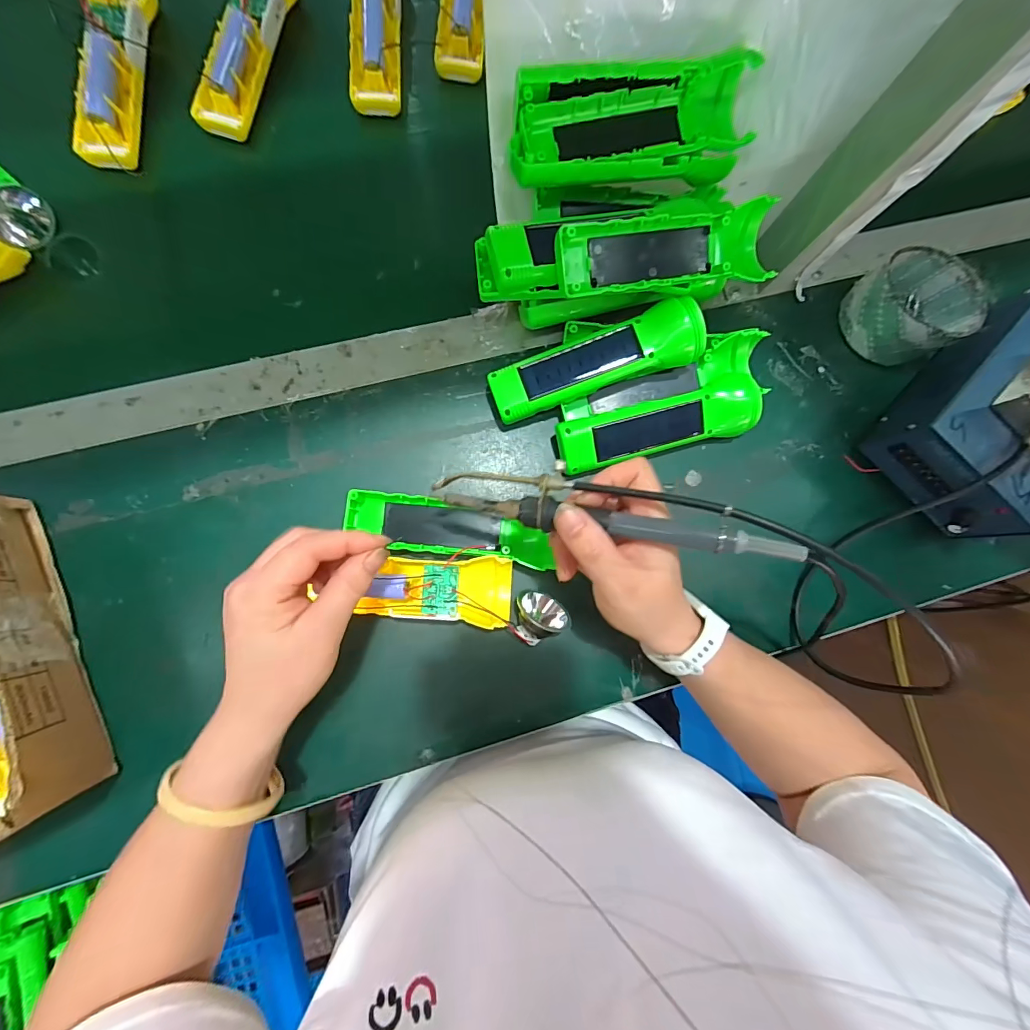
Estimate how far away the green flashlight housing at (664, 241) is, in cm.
30.4
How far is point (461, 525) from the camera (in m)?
0.326
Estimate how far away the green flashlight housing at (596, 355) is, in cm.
34.0
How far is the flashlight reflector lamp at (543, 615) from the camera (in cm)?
33.3
